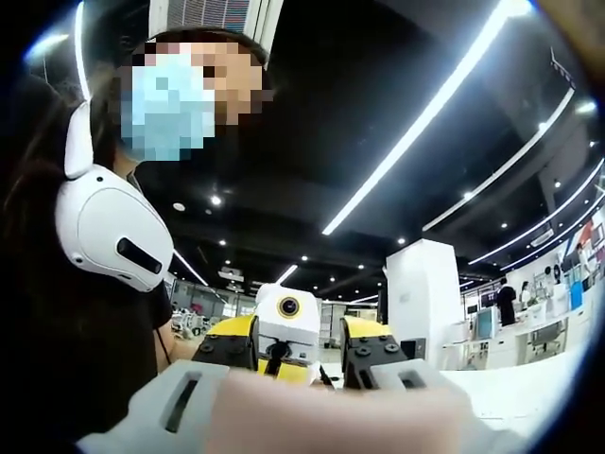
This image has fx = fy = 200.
### point (193, 164) further than 5 m from cam
Yes or no?
no

### point (312, 202) further than 1 m from cam
Yes or no?
yes

### point (298, 240) further than 2 m from cam
Yes or no?
yes

